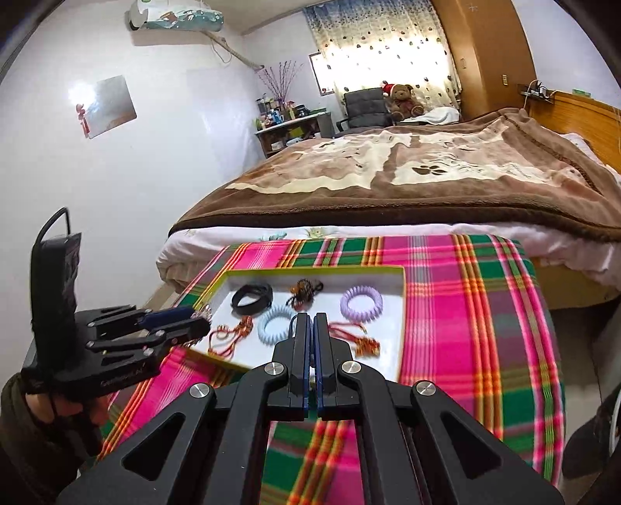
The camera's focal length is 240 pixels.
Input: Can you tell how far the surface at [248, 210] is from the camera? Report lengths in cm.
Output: Maybe 69 centimetres.
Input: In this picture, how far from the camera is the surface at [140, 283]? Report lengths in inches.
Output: Roughly 48 inches.
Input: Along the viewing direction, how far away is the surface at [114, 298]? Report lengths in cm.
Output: 105 centimetres, roughly.
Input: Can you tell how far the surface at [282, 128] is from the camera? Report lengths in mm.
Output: 2368 millimetres.
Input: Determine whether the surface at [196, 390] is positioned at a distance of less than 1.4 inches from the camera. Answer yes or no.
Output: No
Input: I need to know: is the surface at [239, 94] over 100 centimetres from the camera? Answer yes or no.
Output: Yes
